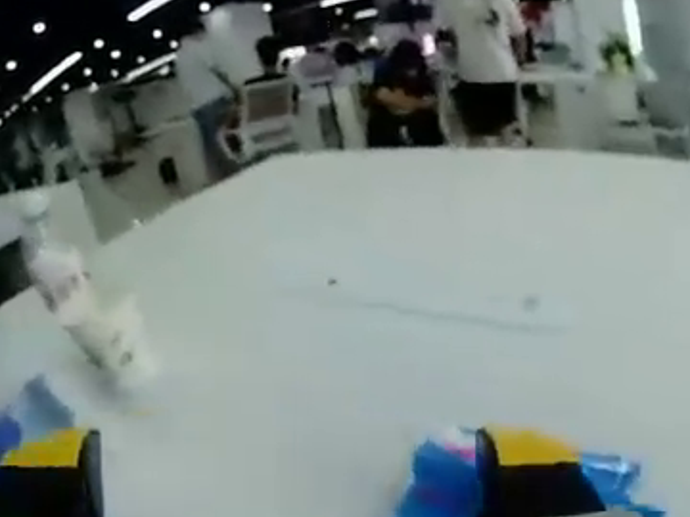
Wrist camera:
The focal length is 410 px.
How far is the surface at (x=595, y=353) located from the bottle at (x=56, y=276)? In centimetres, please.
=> Roughly 45.1 cm
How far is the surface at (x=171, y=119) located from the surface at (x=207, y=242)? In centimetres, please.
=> Roughly 453.3 cm
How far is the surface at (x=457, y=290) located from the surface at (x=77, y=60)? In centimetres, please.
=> Roughly 519.6 cm
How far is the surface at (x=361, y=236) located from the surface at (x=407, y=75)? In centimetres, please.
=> Roughly 214.9 cm
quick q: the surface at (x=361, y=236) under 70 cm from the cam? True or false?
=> True
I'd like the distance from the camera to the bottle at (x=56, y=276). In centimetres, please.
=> Roughly 29.8 cm
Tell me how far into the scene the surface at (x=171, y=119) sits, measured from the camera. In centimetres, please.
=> Roughly 437.3 cm
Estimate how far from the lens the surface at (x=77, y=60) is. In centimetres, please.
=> Roughly 365.4 cm
